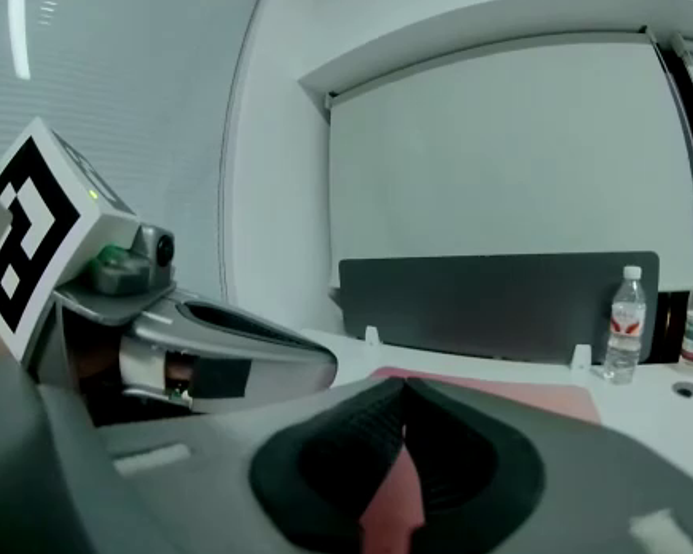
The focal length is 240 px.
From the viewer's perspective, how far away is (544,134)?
0.453m

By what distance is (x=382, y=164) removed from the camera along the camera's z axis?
801 mm

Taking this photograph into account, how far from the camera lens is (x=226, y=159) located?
2.323 feet

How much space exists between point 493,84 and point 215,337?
0.890m

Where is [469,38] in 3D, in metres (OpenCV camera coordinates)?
(0.354, -0.791, 0.502)

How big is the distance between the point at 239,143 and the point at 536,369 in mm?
1036

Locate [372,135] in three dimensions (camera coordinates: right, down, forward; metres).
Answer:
(0.079, -0.529, 0.813)

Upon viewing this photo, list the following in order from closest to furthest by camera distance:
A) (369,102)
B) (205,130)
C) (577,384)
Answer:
(577,384), (205,130), (369,102)

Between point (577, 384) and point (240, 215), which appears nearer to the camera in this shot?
point (577, 384)

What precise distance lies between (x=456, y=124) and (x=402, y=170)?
23.6cm

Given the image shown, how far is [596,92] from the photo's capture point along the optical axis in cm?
32.1

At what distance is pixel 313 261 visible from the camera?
978 millimetres

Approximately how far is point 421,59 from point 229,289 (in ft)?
3.386

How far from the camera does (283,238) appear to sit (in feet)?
2.872

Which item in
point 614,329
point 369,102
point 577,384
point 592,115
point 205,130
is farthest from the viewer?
point 369,102

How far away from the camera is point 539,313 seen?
38.9 centimetres

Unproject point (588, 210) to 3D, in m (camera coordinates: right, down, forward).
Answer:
(0.625, -0.172, 0.412)

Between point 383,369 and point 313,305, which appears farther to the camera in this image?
point 313,305

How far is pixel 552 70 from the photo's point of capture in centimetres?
38.8

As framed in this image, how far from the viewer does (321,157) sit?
0.974 meters

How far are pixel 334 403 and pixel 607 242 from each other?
75.2cm

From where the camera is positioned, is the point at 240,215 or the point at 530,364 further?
the point at 240,215

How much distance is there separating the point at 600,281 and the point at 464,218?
1.362 feet
